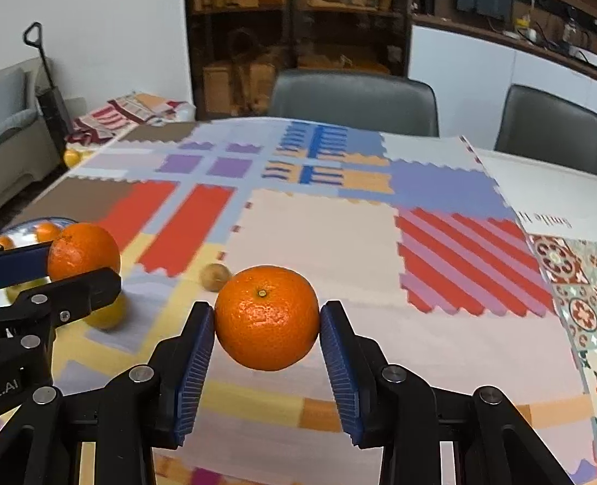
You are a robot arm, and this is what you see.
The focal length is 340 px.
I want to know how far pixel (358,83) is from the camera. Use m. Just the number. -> 0.645
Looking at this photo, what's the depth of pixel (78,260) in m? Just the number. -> 0.131
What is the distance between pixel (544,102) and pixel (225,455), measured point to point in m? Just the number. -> 0.969
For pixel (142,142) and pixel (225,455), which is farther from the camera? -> pixel (142,142)
